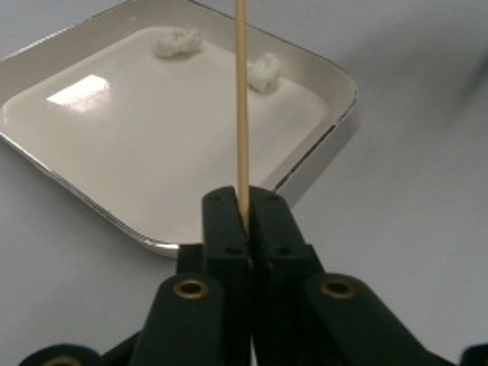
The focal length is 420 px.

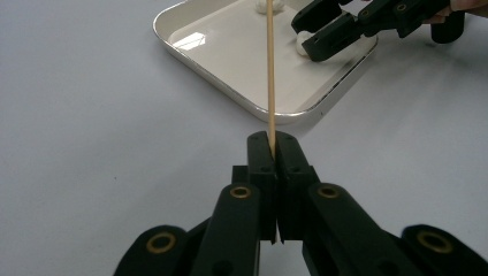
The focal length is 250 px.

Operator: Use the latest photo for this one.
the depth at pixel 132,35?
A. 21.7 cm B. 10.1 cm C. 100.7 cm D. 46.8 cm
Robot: A
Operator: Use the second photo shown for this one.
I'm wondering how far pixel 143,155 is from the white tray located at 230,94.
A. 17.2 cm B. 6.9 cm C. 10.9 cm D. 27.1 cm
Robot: B
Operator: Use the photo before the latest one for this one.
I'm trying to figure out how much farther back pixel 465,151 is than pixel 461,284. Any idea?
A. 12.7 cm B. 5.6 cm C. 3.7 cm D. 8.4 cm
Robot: B
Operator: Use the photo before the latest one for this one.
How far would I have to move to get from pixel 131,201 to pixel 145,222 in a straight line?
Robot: 1.3 cm.
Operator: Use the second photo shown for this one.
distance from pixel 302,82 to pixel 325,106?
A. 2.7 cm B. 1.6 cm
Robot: A
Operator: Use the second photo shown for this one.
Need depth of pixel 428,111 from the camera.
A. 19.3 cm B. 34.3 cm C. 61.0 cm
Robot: A
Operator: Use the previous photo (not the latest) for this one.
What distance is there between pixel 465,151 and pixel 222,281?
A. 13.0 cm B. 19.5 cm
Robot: B
